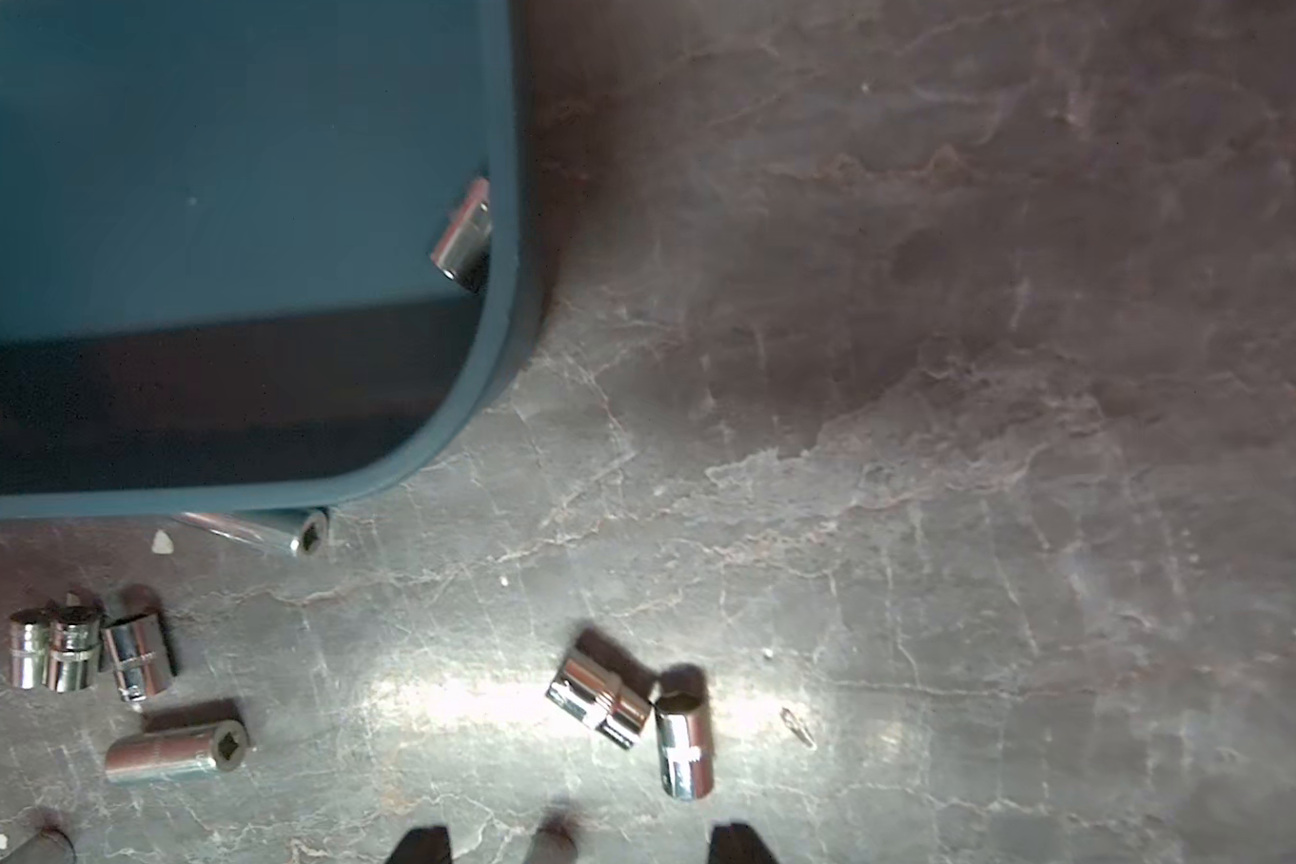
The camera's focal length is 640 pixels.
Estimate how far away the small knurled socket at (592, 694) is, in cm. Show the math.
True size ≈ 2.9 cm
Edges: (558, 672), (643, 727)
Size in pixels = sqrt((643 - 558)^2 + (727 - 672)^2) = 101 px
Depth = focal length * true size / size in pixels = 640 * 2.9 / 101 = 18.4 cm
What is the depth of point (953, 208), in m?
0.161
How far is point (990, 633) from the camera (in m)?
0.176
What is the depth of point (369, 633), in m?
0.216
